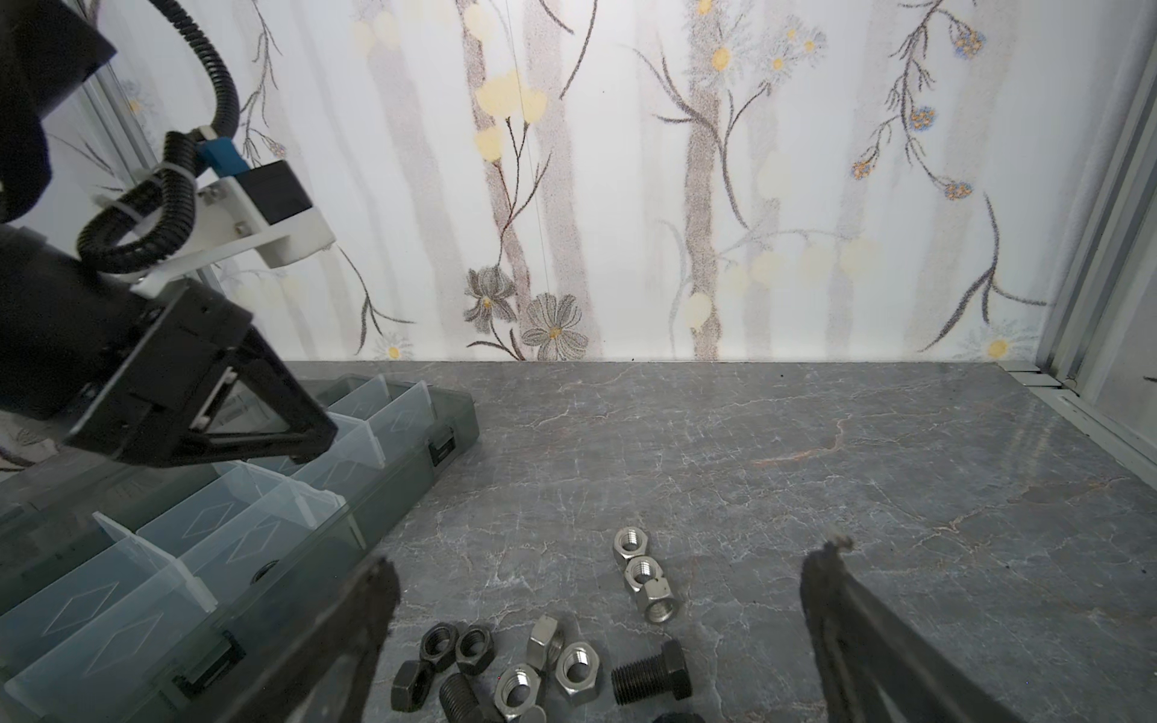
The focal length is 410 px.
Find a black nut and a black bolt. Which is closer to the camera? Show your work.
Black nut: pixel (476, 643), depth ≈ 25.9 cm
Black bolt: pixel (657, 673), depth ≈ 21.9 cm
Comparison: 21.9 < 25.9
Answer: black bolt
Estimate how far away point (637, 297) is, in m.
0.55
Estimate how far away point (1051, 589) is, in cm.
24.3
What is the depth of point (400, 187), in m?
0.55
